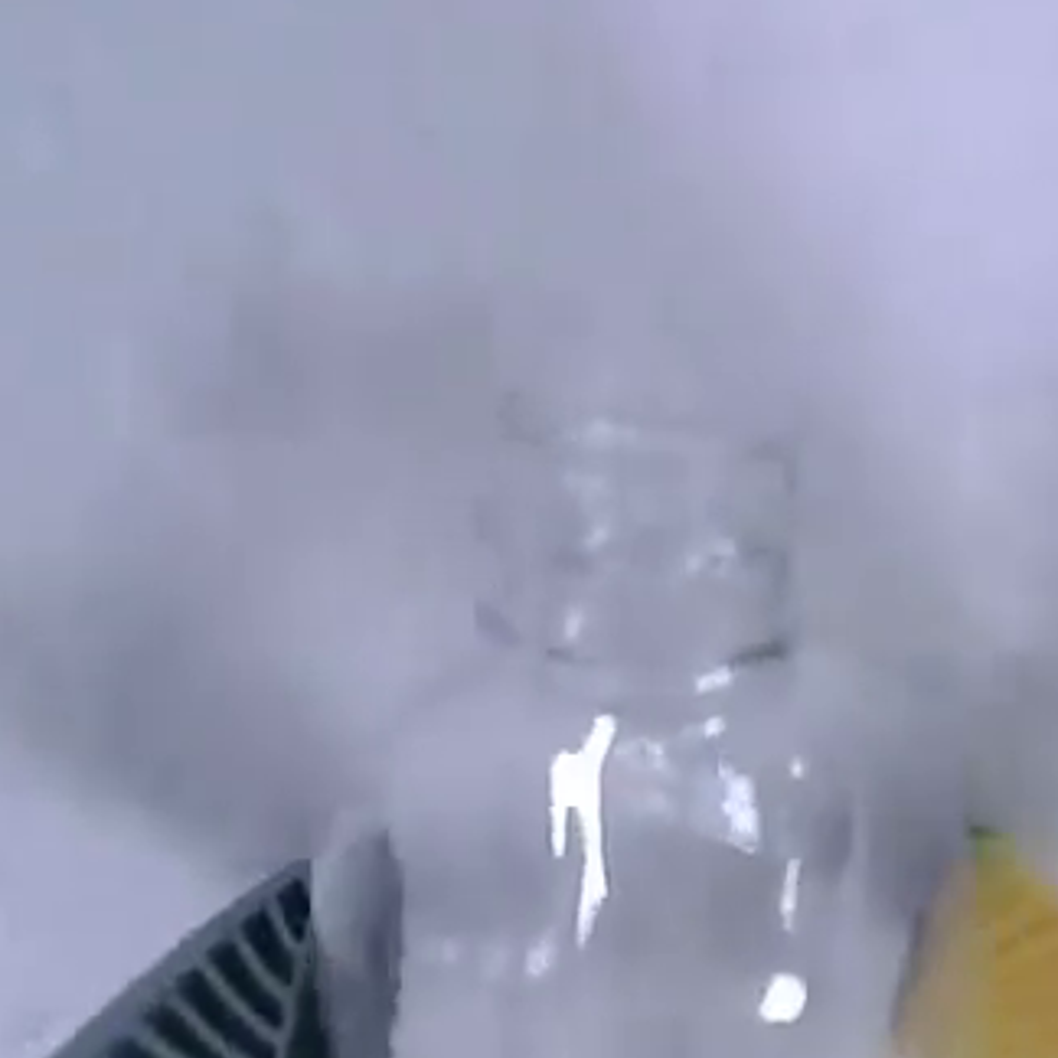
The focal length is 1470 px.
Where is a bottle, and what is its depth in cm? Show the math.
Pixel: (628, 811)
Edges: (318, 919), (912, 919)
Apparent span = 912 - 318 = 594 px
True span ≈ 5.0 cm
Depth = focal length · true span / apparent span = 1470 · 5.0 / 594 = 12.4 cm
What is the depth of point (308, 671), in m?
0.117
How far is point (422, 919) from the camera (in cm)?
12.5
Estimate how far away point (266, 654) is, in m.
0.116
